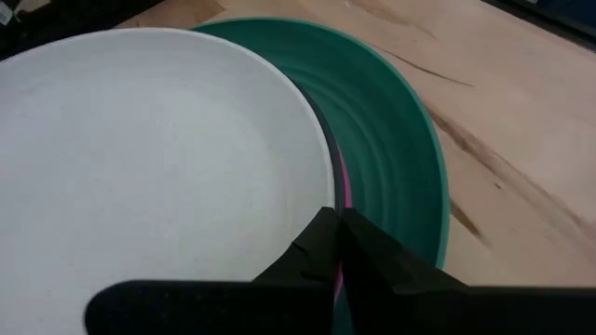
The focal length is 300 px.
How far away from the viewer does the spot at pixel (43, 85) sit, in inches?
Its depth is about 6.1 in.

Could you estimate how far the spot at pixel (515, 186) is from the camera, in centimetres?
Approximately 15.6 cm.

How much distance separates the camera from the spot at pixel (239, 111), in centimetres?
I'd say 14.8 cm.

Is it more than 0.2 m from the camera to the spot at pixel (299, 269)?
No.

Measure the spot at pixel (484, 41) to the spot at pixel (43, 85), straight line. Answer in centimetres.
Estimated: 27.2 cm.

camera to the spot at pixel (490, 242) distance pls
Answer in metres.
The camera is 0.145 m from the spot at pixel (490, 242).

